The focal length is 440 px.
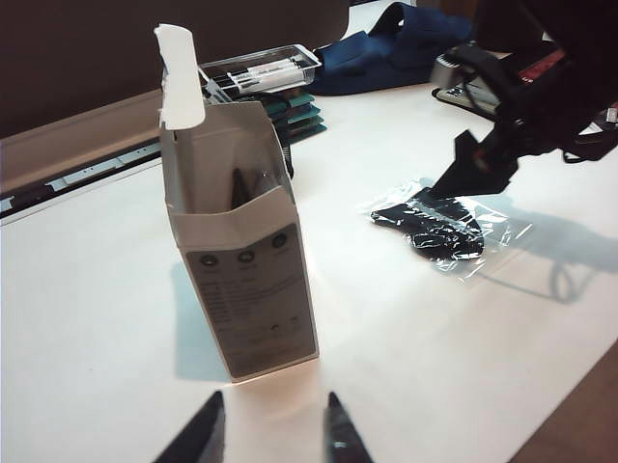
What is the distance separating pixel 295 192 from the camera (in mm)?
573

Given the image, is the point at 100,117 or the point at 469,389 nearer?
the point at 469,389

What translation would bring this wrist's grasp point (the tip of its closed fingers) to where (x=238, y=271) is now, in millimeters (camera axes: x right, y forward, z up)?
(-42, 187, 13)

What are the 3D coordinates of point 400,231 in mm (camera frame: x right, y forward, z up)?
(96, 509, 1)

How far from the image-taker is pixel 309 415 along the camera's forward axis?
354 millimetres

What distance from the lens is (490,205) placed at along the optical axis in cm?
53.8

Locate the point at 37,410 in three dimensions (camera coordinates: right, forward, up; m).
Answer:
(-0.233, 0.365, -0.148)

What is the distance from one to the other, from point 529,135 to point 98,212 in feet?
1.627

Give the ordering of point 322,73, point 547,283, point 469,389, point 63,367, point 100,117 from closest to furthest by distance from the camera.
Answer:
point 469,389 < point 63,367 < point 547,283 < point 100,117 < point 322,73

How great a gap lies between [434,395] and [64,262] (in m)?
0.414

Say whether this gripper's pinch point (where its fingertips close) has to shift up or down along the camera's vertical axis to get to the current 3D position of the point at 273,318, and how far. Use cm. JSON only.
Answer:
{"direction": "down", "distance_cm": 2.7}

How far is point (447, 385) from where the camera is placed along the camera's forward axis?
0.369 meters

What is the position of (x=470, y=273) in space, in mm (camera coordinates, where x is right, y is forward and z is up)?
(160, 459, -43)

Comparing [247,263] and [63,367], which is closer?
[247,263]

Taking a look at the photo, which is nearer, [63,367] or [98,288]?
[63,367]

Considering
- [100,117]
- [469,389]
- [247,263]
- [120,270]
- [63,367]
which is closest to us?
[247,263]

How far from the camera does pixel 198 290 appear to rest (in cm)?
29.2

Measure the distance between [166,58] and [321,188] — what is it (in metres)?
0.333

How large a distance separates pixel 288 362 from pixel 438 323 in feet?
0.482

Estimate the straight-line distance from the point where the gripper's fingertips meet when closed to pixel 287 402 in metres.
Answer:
0.286

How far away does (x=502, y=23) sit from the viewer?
861 millimetres

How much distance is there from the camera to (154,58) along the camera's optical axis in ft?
2.279

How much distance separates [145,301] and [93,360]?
7.2 cm

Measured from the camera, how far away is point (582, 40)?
1.048 ft

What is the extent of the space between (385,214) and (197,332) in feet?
0.839

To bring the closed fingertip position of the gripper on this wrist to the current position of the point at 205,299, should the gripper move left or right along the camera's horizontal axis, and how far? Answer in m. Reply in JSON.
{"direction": "left", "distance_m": 0.067}

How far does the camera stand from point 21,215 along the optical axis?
1.835 ft
